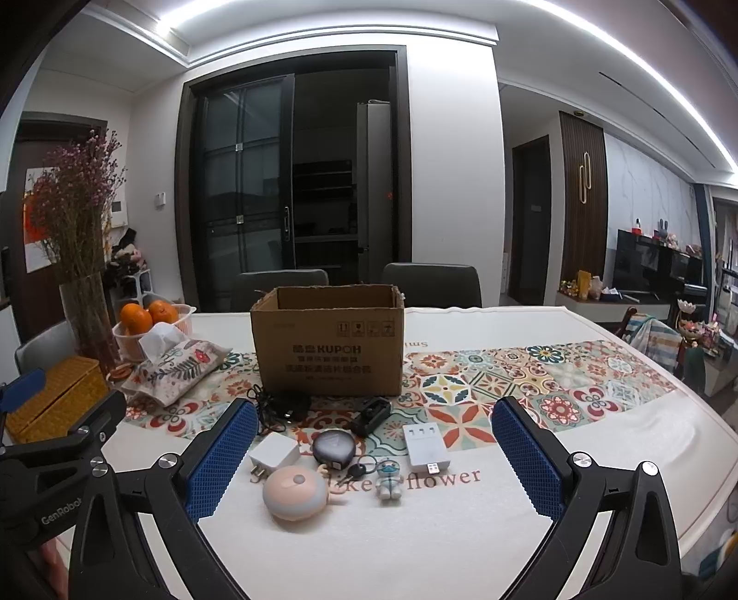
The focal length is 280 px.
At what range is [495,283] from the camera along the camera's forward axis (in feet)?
5.595

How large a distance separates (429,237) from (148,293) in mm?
1947

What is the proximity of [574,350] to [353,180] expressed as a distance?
342.9cm

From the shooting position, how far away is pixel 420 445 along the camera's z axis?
324 millimetres

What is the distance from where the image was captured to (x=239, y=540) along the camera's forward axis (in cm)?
19.7

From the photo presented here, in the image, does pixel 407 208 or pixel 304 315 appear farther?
pixel 407 208

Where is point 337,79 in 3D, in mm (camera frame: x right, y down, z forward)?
(-325, -2151, 1878)

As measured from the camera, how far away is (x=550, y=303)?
2667 millimetres

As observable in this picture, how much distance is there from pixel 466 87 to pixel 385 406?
186.3cm

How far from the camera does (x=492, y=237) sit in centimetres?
160.2

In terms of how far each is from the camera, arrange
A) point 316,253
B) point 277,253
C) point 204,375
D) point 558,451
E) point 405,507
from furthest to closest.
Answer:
point 316,253 → point 277,253 → point 204,375 → point 405,507 → point 558,451

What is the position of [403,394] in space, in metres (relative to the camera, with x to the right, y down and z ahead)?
(0.050, 0.126, 0.457)

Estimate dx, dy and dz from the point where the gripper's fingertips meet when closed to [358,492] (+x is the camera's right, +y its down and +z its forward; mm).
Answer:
(-18, 158, 144)

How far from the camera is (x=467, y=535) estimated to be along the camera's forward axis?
211 mm

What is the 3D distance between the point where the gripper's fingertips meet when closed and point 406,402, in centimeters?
32.4

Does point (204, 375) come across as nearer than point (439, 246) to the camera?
Yes

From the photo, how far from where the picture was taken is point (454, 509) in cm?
24.3

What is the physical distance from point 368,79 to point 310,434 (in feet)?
9.030

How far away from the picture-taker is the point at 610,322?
2145mm

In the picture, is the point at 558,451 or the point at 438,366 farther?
the point at 438,366

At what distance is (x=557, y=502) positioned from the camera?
0.055 metres

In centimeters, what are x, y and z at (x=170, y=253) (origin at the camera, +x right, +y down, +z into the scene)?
(-141.1, -45.2, 157.9)

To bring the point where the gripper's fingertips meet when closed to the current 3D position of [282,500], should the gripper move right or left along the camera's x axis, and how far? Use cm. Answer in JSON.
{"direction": "left", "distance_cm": 9.1}

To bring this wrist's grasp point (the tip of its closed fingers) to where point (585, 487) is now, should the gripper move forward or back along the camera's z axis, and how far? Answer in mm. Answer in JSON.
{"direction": "back", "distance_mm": 79}

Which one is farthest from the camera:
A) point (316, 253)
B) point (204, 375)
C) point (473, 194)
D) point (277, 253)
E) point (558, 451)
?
point (316, 253)

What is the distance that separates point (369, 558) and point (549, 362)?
523 millimetres

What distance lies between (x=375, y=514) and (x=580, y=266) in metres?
3.138
